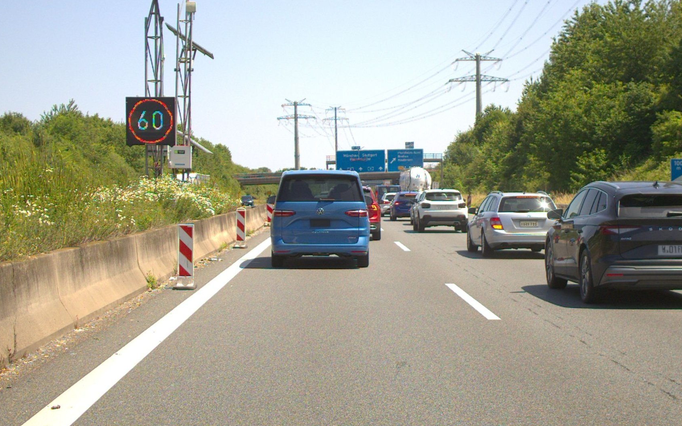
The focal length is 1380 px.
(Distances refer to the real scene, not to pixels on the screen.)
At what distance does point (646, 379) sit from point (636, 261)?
606cm

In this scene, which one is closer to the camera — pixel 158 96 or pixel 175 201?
pixel 175 201

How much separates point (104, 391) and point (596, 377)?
393 cm

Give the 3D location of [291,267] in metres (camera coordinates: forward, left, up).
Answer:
(26.18, 0.94, -1.02)

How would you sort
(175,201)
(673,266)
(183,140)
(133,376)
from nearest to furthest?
(133,376), (673,266), (175,201), (183,140)

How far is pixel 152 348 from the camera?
42.8 ft

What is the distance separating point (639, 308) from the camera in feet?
56.7

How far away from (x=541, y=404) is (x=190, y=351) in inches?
161

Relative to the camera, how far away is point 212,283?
21.5 meters

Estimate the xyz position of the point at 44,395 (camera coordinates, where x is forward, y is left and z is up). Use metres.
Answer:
(10.13, 2.17, -1.33)

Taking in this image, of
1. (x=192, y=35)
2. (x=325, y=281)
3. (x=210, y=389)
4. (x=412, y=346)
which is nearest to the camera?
(x=210, y=389)

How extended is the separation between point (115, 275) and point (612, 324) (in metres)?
6.33

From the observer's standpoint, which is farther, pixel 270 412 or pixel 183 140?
pixel 183 140

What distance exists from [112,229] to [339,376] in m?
7.80

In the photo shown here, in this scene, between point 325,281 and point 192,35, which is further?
point 192,35

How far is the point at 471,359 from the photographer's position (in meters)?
12.2

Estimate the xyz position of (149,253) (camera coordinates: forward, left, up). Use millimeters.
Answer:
(20571, 2857, -596)

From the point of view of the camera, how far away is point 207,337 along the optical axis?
14.0 metres

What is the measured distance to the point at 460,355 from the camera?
12.5 m

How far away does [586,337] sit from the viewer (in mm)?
14101

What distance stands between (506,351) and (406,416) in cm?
401

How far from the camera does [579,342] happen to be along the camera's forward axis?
13643mm

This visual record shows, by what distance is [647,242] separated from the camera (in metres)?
16.9
